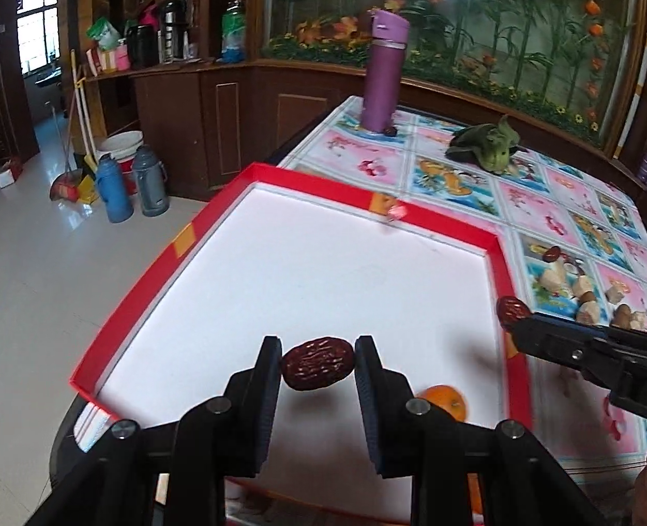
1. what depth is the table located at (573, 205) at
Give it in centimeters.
It's roughly 43.0 cm from the lens.
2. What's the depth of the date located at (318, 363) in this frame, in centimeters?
Approximately 10.8 cm.
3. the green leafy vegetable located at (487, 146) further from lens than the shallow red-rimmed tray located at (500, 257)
yes
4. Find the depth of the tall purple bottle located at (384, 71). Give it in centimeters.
I'd say 43.6 cm.
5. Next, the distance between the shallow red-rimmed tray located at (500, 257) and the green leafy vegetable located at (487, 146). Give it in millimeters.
Straight line: 259 mm.
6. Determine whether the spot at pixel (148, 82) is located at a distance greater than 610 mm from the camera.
yes
